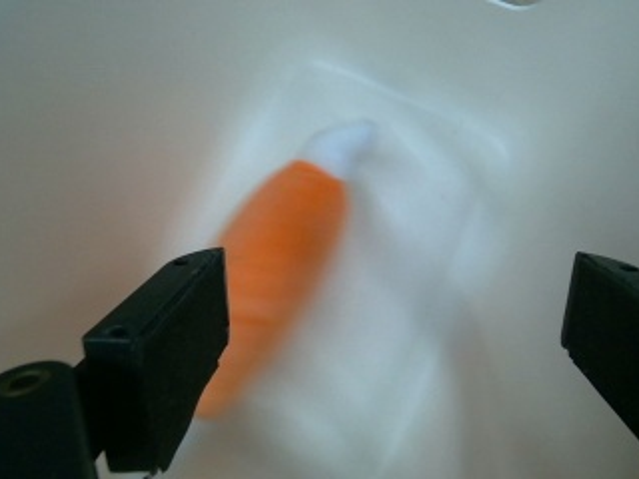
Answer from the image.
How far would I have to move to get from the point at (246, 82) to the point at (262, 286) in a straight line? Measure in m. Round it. It comes to 0.12 m.
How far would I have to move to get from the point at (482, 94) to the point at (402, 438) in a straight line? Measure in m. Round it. It comes to 0.20 m.
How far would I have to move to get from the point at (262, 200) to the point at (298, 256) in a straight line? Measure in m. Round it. It comes to 0.04 m.
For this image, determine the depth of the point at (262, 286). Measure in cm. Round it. Its depth is about 24 cm.
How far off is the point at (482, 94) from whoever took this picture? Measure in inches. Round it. Somewhere near 10 in.
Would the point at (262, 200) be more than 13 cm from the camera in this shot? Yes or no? yes
